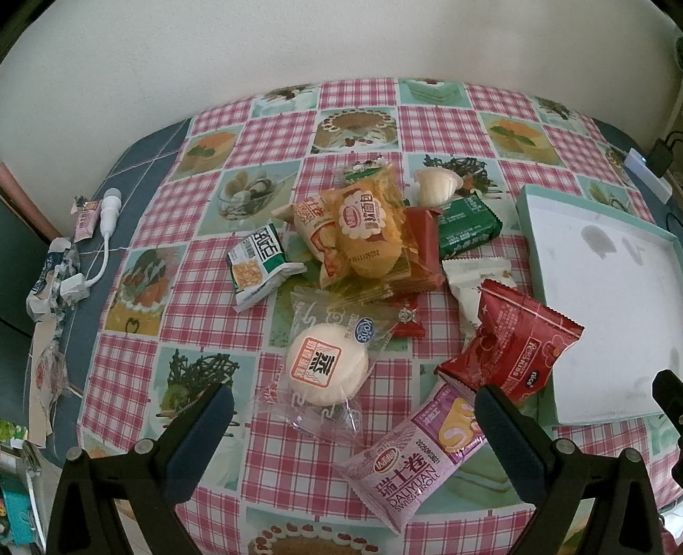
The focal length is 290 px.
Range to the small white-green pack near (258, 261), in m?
0.237 m
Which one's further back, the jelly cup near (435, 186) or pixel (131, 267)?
Pixel (131, 267)
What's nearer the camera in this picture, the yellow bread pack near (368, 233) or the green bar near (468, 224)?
The yellow bread pack
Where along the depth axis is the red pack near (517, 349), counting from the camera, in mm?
138 mm
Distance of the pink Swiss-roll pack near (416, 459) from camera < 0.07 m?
No
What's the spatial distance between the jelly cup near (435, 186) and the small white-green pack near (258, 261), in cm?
17.4 cm
